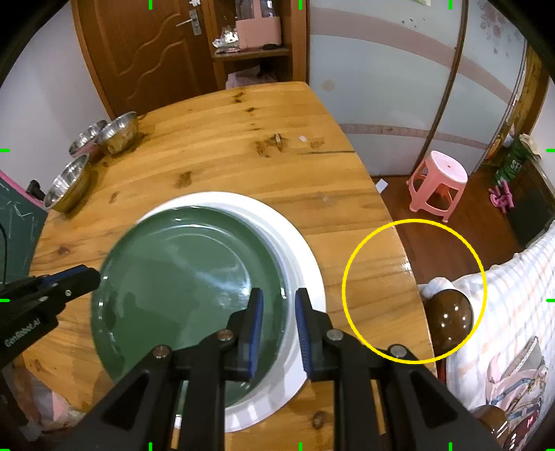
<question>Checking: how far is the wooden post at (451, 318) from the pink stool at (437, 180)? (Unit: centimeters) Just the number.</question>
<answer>88.3</answer>
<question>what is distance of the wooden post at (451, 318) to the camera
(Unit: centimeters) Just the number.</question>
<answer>23.2</answer>
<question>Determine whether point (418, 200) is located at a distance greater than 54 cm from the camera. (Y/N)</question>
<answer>Y</answer>
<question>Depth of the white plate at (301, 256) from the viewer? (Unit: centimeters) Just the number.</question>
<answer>17.3</answer>
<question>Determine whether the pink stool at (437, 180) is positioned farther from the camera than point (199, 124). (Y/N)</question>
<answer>Y</answer>
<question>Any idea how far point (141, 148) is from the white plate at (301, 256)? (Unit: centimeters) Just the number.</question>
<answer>37.4</answer>
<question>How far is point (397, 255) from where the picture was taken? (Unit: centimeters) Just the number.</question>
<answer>18.7</answer>
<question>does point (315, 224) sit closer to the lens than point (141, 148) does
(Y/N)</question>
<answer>Y</answer>
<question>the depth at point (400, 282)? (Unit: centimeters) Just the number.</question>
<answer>17.4</answer>
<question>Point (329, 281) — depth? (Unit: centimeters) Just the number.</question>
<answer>18.0</answer>
